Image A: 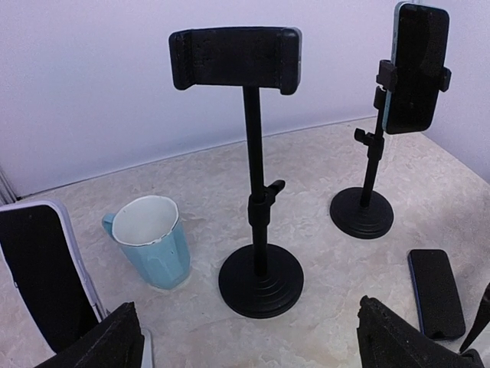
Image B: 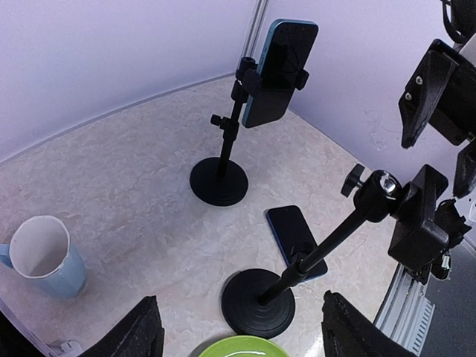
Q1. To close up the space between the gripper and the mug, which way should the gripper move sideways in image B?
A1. Left.

